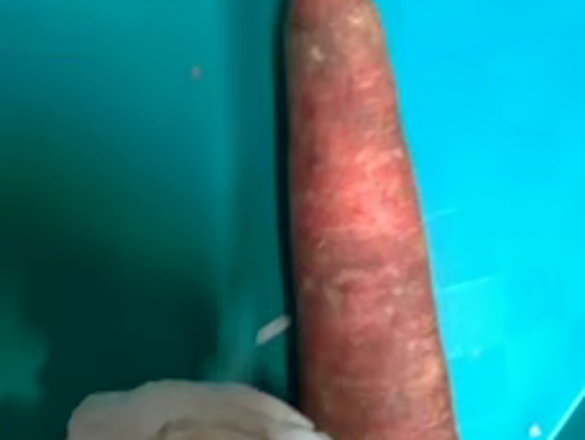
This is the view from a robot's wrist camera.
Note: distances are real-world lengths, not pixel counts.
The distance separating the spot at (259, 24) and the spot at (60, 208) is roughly four centimetres.
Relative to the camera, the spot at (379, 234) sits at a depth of eleven centimetres.
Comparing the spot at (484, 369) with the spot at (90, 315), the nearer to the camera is the spot at (90, 315).
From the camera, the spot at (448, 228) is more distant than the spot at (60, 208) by two centimetres.
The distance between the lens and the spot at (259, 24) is twelve centimetres.
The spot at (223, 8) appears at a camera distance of twelve centimetres.
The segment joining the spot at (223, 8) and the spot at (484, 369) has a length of seven centimetres.
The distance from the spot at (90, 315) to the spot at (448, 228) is six centimetres.
